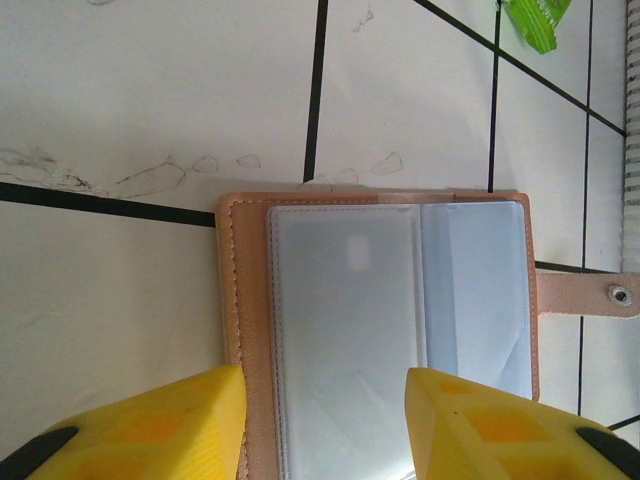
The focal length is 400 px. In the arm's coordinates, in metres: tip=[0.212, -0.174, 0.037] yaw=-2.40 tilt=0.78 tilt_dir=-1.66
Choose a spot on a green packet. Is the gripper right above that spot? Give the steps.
Green packet: pixel (536, 19)
Spot straight below the gripper: (278, 366)
Offset right in the image ~ 0.133 m
Offset up in the image ~ 0.142 m
Image right, in the arm's axes = (cos(yaw), sin(yaw)) = (cos(-2.40), sin(-2.40)) = (-0.737, -0.675)
Image up, in the arm's axes = (-sin(yaw), cos(yaw)) = (0.675, -0.737)
Move = offset right * image right + offset up * image up = 0.133 * (-0.737, -0.675) + 0.142 * (0.675, -0.737) = (-0.002, -0.194) m
Target = tip + move = (0.212, -0.174) + (-0.002, -0.194) = (0.210, -0.368) m
Length of the move = sqrt((-0.002)**2 + (-0.194)**2) = 0.194 m
Lined up (within 0.02 m)? 0.194 >= 0.02, so no
